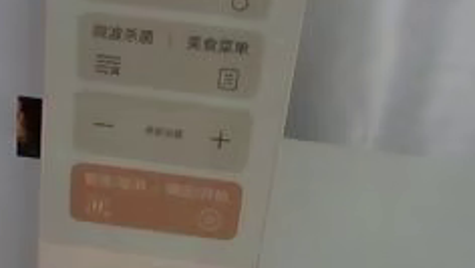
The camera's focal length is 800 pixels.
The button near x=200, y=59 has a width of 2 centimetres.
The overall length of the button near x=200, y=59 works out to 6 centimetres.
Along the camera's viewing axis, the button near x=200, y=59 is 25 centimetres out.
